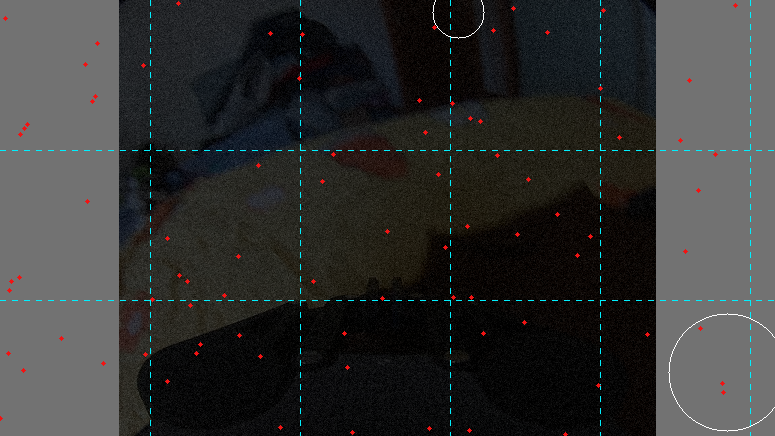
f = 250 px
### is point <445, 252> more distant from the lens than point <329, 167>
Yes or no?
no

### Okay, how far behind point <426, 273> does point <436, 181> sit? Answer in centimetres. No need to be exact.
8 cm farther.

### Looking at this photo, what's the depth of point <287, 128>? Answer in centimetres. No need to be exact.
I'd estimate 62 cm.

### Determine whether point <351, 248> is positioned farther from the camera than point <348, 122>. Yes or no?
no

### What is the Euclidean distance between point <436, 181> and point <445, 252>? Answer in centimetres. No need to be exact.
That's roughly 10 cm.

